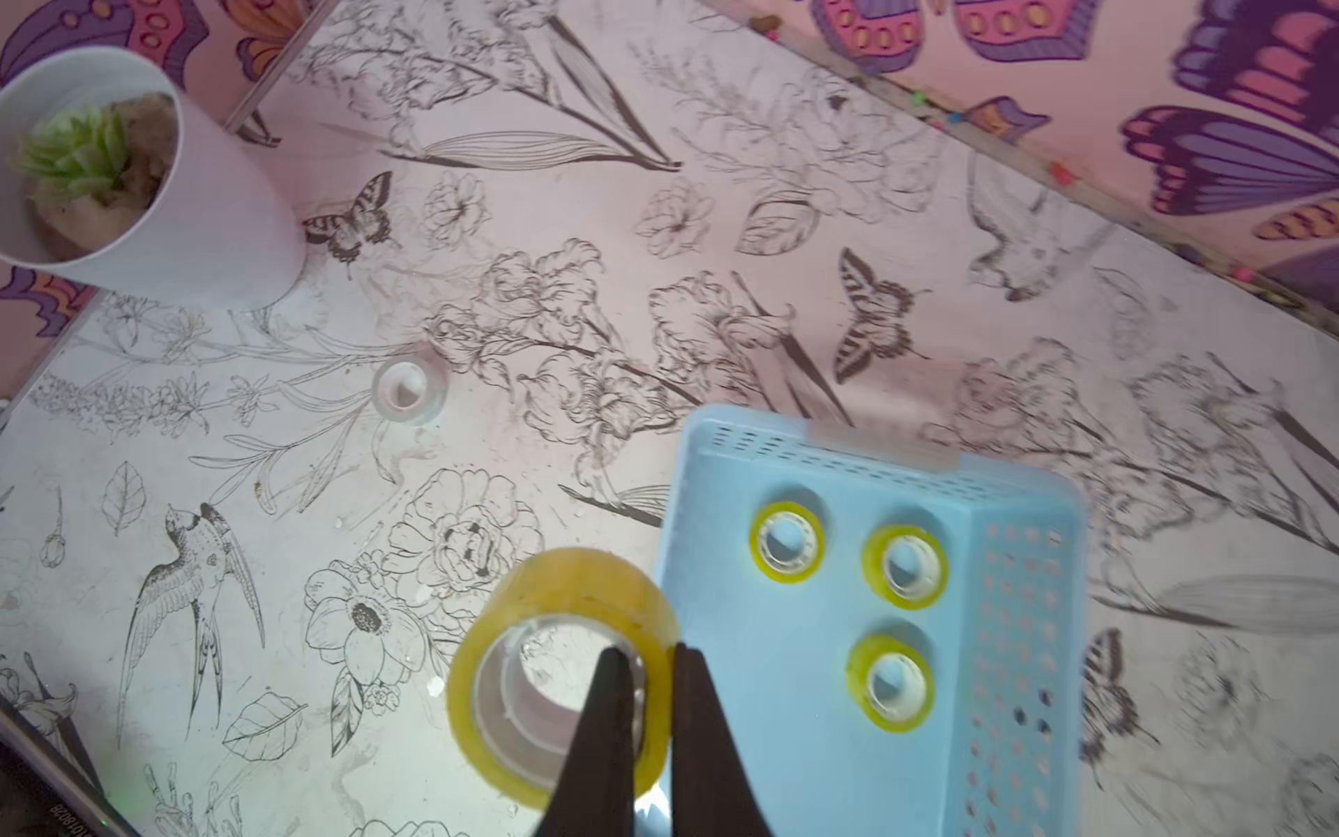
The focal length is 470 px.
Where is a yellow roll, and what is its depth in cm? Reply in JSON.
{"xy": [899, 713], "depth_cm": 28.9}
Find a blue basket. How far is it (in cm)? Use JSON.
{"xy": [978, 774], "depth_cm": 27.2}
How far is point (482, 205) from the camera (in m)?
0.375
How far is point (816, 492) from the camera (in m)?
0.326
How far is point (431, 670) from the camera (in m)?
0.318
